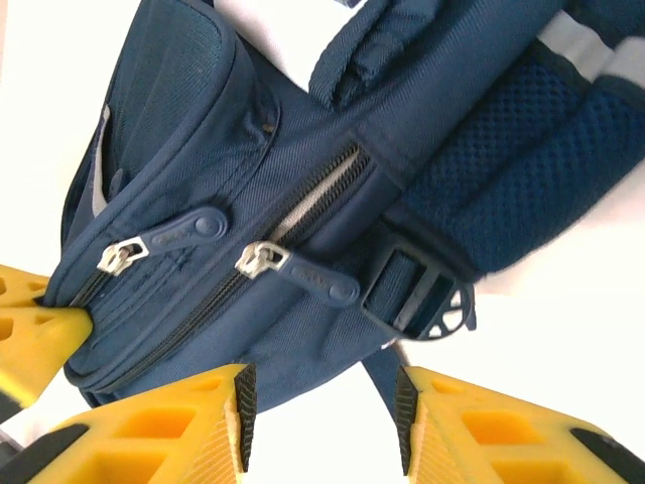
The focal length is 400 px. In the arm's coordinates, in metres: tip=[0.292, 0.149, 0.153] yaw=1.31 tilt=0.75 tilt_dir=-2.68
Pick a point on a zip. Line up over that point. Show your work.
Zip: pixel (294, 217)
Where the gripper would land: (412, 344)
Offset right in the picture ≈ -0.031 m
Offset up in the picture ≈ 0.046 m
Picture right, in the arm's axes = (cos(yaw), sin(yaw)) = (cos(1.31), sin(1.31)) = (0.258, 0.966)
Picture up, in the arm's axes = (-sin(yaw), cos(yaw)) = (-0.966, 0.258)
Move = offset right × picture right + offset up × picture up = -0.031 × (0.258, 0.966) + 0.046 × (-0.966, 0.258) = (-0.052, -0.018) m
New position = tip + move = (0.292, 0.149) + (-0.052, -0.018) = (0.240, 0.131) m
Distance to move = √((-0.052)² + (-0.018)²) = 0.055 m
Already lined up (within 0.02 m)? 0.055 ≥ 0.02, so no
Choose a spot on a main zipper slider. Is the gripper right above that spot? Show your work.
Main zipper slider: pixel (337, 287)
Where the gripper would land: (412, 344)
Offset right in the picture ≈ -0.017 m
Offset up in the picture ≈ 0.021 m
Picture right, in the arm's axes = (cos(yaw), sin(yaw)) = (cos(1.31), sin(1.31)) = (0.258, 0.966)
Picture up, in the arm's axes = (-sin(yaw), cos(yaw)) = (-0.966, 0.258)
Move = offset right × picture right + offset up × picture up = -0.017 × (0.258, 0.966) + 0.021 × (-0.966, 0.258) = (-0.025, -0.011) m
New position = tip + move = (0.292, 0.149) + (-0.025, -0.011) = (0.267, 0.138) m
Distance to move = √((-0.025)² + (-0.011)²) = 0.027 m
Lined up (within 0.02 m)? 0.027 ≥ 0.02, so no
